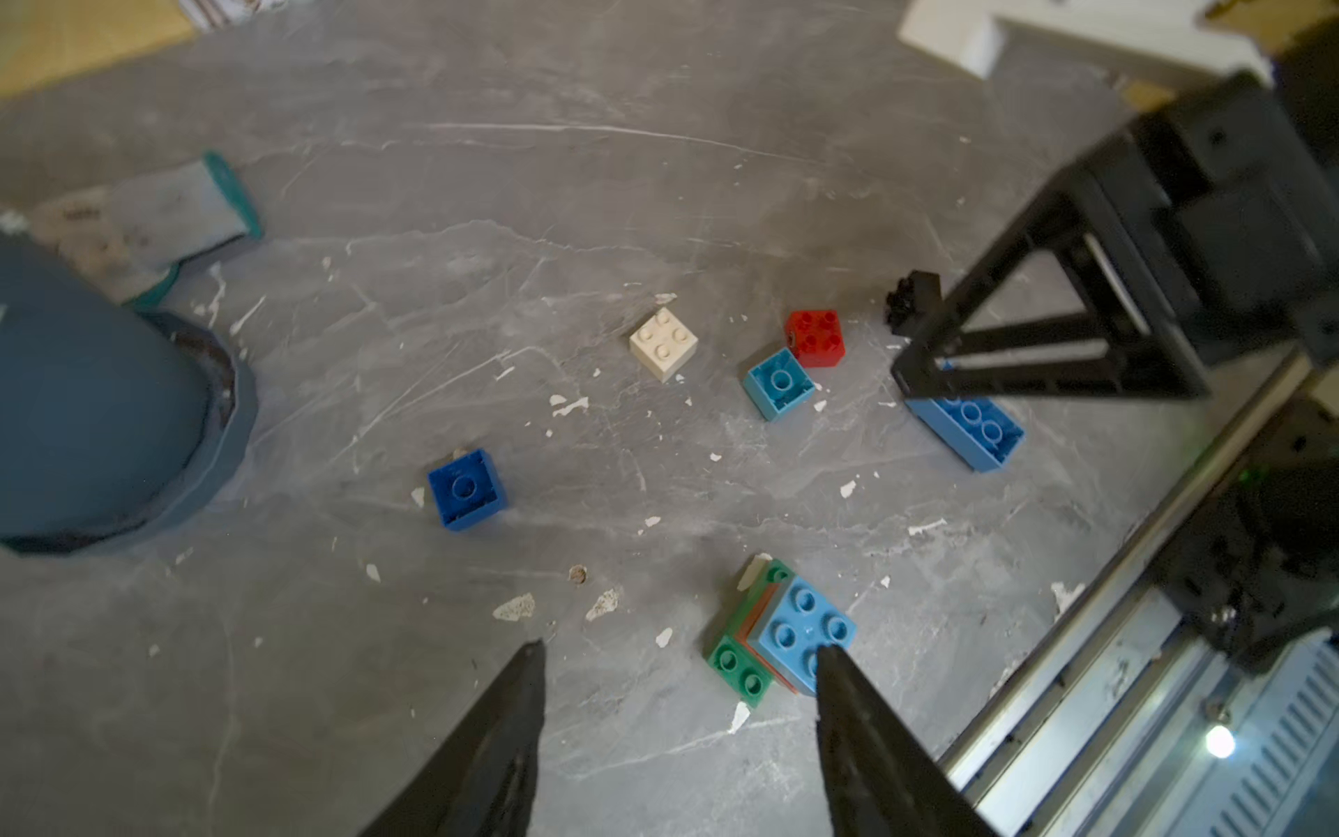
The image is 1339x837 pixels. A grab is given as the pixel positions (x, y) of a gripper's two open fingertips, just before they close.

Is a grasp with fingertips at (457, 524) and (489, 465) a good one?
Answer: No

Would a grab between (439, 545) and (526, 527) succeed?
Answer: No

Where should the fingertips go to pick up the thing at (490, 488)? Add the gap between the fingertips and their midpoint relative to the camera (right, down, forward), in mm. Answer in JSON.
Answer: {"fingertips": [[428, 518], [520, 472]], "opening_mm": 54, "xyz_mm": [-114, 48, 271]}

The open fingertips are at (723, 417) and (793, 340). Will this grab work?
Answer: No

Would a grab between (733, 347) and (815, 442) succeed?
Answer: Yes

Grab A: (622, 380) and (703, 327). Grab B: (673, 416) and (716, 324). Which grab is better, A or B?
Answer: A

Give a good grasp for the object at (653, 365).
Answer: [[635, 323], [692, 379]]

